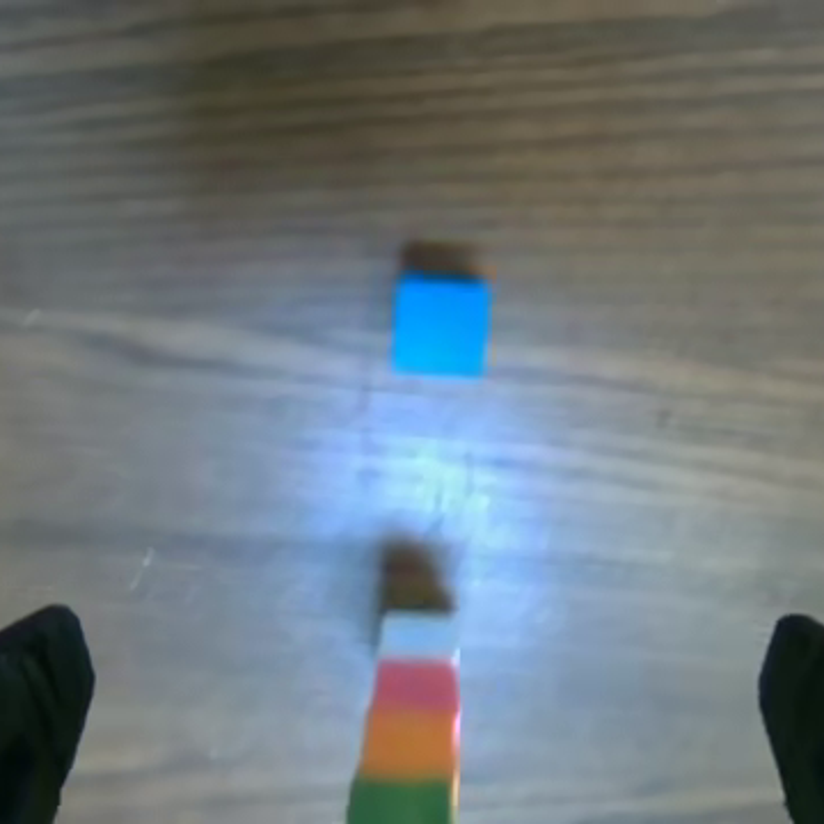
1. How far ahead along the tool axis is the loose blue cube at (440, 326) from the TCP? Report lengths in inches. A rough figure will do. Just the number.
5
